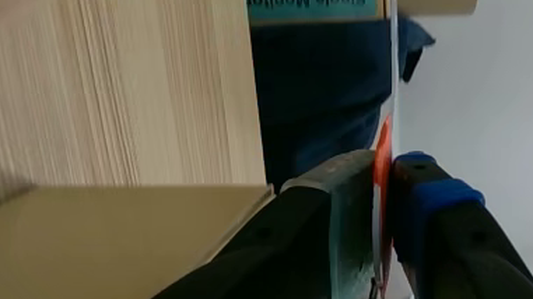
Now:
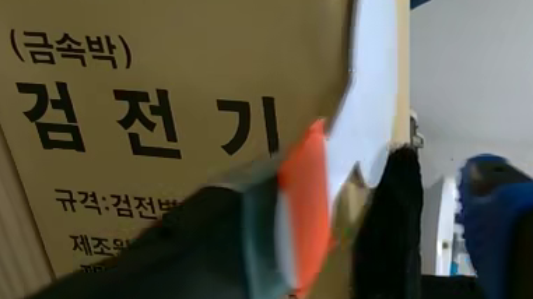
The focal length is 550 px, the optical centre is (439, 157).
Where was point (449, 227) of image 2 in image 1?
out of view
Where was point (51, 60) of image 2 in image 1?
out of view
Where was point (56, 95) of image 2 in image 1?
out of view
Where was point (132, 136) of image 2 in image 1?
out of view
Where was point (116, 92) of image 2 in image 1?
out of view
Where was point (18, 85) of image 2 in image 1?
out of view
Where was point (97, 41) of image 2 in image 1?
out of view
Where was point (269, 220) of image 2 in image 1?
on the gripper
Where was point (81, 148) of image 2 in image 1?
out of view
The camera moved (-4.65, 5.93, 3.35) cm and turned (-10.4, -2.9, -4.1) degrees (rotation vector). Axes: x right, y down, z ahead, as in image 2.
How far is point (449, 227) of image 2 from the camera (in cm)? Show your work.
Same point in image 1: out of view, so can't triangulate
Depth: about 242.8 cm
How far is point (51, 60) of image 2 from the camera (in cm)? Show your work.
Same point in image 1: out of view, so can't triangulate
Depth: about 13.7 cm
